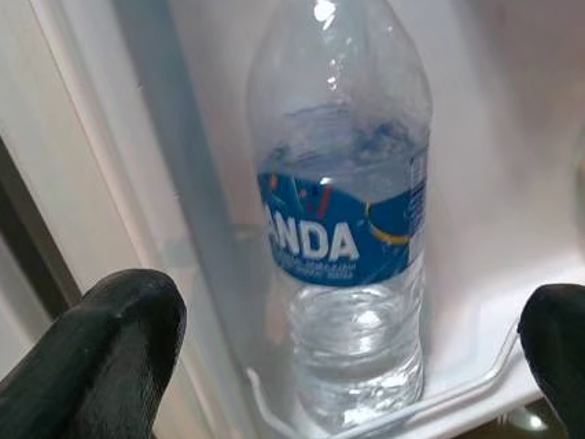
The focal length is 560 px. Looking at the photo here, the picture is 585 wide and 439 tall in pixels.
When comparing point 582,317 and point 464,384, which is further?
point 464,384

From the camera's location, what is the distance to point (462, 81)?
9.54 inches

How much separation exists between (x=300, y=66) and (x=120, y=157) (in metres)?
0.06

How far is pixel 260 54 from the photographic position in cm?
17.5

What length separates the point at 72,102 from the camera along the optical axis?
162mm

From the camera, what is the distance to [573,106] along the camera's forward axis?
27.0cm

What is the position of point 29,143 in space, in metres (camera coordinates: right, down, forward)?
(-0.079, -0.023, 0.171)

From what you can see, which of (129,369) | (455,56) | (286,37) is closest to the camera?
(129,369)

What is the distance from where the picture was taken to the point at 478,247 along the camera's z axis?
28.5cm

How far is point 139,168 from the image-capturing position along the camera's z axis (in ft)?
0.56

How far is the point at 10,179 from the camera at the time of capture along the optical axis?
202 mm

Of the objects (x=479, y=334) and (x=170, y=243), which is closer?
(x=170, y=243)

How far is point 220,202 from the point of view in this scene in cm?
21.0

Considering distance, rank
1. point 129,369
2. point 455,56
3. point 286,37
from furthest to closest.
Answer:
point 455,56 → point 286,37 → point 129,369

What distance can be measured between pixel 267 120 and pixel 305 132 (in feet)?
0.04

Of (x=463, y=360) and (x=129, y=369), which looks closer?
(x=129, y=369)

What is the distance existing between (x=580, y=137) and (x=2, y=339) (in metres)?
0.29

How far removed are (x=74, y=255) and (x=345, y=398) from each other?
0.389 feet

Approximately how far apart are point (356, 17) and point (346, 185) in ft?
0.16

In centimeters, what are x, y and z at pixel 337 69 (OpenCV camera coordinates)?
(1.3, -4.3, 16.2)

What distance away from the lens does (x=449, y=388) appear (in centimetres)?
25.6

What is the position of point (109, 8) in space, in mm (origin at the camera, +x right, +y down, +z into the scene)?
(-50, -58, 157)

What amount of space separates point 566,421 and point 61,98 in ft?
0.49
